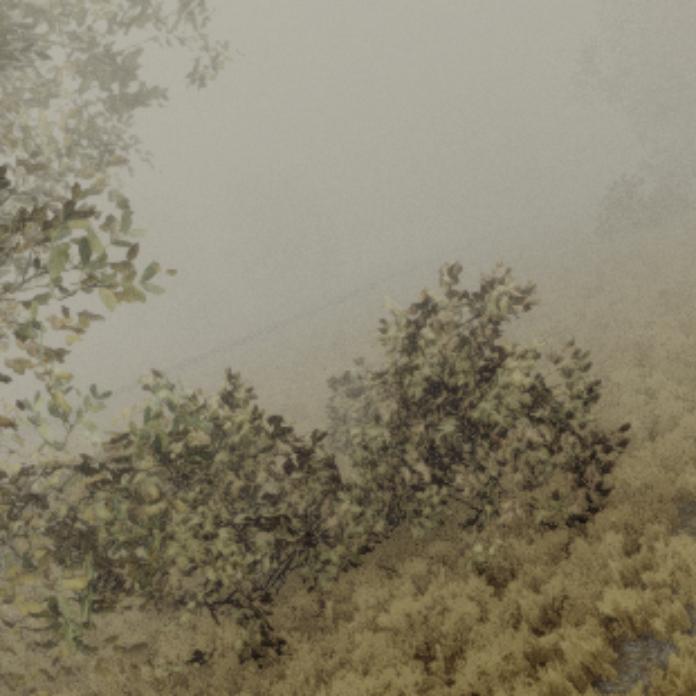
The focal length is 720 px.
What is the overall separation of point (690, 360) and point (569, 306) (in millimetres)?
7912

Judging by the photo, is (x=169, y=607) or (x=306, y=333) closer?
(x=169, y=607)

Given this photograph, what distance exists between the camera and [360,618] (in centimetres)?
873

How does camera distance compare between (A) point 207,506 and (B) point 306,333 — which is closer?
(A) point 207,506

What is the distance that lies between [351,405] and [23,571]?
8362 mm

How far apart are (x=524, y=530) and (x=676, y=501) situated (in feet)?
6.74

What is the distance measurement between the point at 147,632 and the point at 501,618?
5455mm

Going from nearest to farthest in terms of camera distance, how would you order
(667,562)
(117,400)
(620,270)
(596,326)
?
1. (667,562)
2. (596,326)
3. (620,270)
4. (117,400)

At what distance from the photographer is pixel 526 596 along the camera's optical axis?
795 cm

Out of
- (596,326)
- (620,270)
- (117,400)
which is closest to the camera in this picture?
(596,326)

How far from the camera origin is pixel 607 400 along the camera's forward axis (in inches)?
524

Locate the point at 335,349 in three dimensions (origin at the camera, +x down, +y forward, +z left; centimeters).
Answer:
(8, 2978, 40)

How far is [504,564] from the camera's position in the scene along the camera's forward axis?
8.75 meters

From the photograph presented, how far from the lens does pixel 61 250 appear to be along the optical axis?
5734 millimetres

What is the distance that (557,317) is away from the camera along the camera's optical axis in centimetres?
2181

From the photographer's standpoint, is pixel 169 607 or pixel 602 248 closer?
pixel 169 607

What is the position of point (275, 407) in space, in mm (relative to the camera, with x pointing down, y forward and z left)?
(1979, 23716, 2301)

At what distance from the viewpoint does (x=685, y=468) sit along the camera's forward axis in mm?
9839

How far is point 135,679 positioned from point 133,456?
4052 millimetres

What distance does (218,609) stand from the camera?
10741 mm

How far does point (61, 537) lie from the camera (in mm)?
8390

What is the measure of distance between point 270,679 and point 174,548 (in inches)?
79.8
